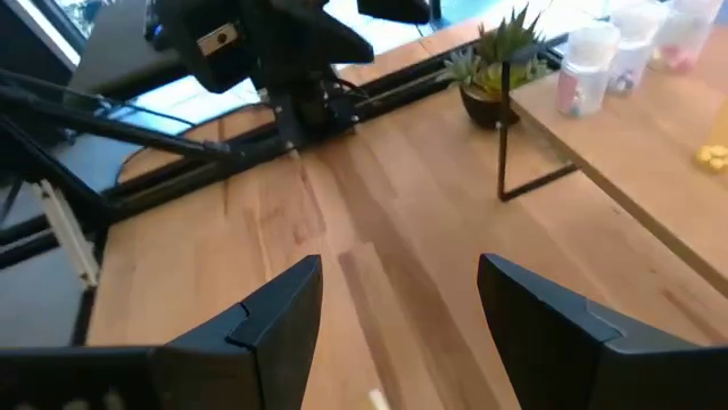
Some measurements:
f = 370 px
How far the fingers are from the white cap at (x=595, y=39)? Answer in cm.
24.6 cm in a straight line.

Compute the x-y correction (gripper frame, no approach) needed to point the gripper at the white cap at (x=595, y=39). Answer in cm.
It's 14.5 cm right and 7.4 cm up.

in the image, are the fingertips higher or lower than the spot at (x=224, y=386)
The fingertips are higher in the image.

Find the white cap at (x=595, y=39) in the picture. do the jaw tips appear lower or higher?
In the picture, the jaw tips appear lower than the white cap at (x=595, y=39).

